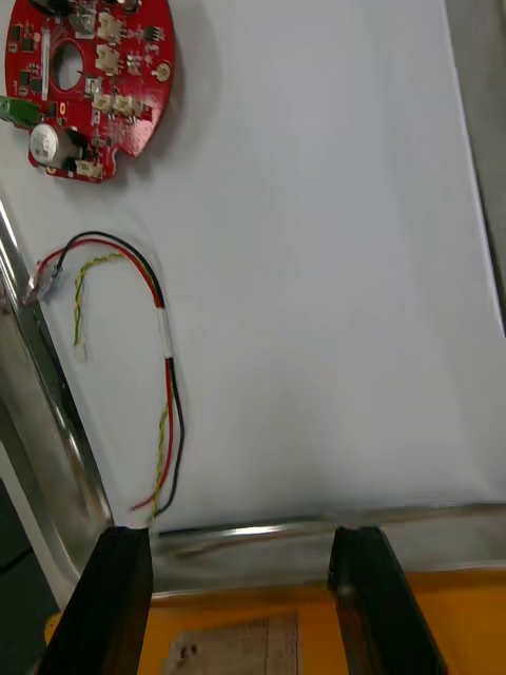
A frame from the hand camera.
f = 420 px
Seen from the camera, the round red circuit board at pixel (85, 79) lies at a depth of 175mm.
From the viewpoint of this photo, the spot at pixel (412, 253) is 169mm away.
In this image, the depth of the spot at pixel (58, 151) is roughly 169mm.
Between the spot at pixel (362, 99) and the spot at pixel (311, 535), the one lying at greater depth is the spot at pixel (311, 535).
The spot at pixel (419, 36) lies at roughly 152mm from the camera.
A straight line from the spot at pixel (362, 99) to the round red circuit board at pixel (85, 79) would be 115mm long.
